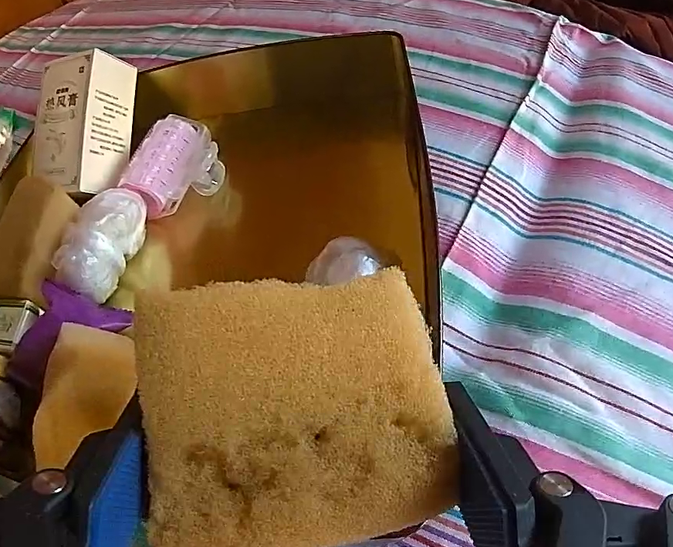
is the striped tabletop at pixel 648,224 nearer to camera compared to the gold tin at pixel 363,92 Yes.
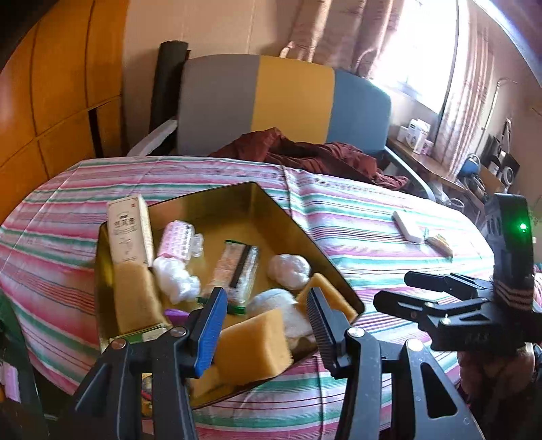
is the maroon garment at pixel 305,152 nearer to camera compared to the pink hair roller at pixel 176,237 No.
